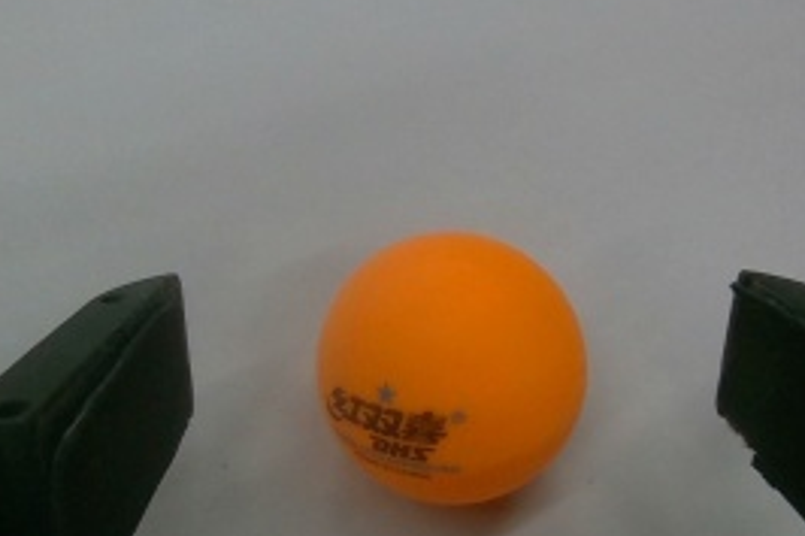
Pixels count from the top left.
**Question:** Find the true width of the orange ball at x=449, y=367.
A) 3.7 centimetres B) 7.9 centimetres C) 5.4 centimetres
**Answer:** A

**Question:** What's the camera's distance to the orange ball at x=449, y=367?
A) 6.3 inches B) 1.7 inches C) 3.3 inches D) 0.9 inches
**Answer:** C

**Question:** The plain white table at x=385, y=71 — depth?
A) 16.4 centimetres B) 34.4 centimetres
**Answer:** A

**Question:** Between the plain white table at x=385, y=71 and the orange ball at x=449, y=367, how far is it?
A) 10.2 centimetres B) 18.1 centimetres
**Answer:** A

